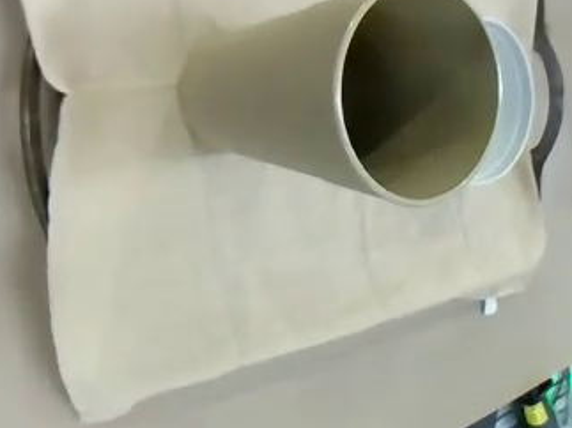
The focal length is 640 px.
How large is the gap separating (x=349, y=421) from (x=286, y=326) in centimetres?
12.1

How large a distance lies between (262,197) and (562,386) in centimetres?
73.4

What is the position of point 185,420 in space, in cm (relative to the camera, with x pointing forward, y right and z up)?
(38.6, -6.6, -12.7)

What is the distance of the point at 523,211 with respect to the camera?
51.1 centimetres

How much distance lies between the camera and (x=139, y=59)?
1.081 feet

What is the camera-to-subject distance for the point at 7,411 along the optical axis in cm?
32.0

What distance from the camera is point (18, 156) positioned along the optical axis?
309 millimetres

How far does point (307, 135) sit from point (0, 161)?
16.9 cm

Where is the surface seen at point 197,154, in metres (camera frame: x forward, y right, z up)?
(0.356, -0.050, 0.033)

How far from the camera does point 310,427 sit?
443 mm

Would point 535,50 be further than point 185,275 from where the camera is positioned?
Yes

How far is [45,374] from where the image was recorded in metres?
0.332

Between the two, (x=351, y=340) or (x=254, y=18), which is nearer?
(x=254, y=18)

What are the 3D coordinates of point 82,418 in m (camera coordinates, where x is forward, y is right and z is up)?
(0.341, -0.118, -0.113)

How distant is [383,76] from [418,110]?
0.028 m

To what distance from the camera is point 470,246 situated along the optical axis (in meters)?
0.485

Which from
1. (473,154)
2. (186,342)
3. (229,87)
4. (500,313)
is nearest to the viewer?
(473,154)

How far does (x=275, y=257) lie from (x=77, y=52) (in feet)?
0.558

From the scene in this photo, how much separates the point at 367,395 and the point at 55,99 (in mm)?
309

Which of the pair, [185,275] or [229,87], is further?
[185,275]

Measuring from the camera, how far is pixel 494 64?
249 millimetres

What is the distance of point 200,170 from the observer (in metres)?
0.360

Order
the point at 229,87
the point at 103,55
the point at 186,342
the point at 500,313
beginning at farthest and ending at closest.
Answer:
1. the point at 500,313
2. the point at 186,342
3. the point at 103,55
4. the point at 229,87
